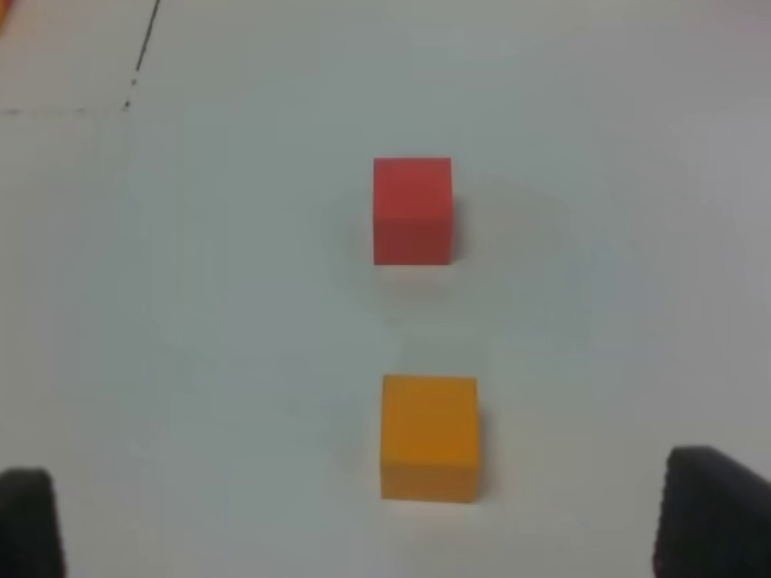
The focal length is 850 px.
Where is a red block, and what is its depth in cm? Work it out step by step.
Pixel: (412, 186)
Edge pixels: (413, 158), (413, 264)
Size in the image = 264 - 158 = 106 px
Physical size ~ 5.4 cm
Depth = focal length * physical size / size in the image = 850 * 5.4 / 106 = 43.3 cm
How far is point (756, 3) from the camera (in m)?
0.563
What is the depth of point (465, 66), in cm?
54.2
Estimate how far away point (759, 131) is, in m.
0.490
